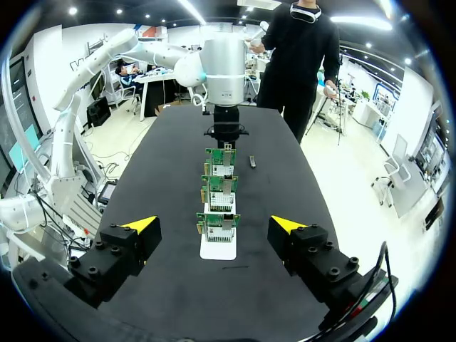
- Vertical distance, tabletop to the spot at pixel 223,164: 0.10 m
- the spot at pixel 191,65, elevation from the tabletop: 0.30 m
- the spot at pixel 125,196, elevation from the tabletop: 0.00 m
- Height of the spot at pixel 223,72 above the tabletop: 0.28 m
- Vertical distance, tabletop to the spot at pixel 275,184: 0.00 m
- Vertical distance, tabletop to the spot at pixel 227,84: 0.25 m
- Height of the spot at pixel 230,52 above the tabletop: 0.33 m
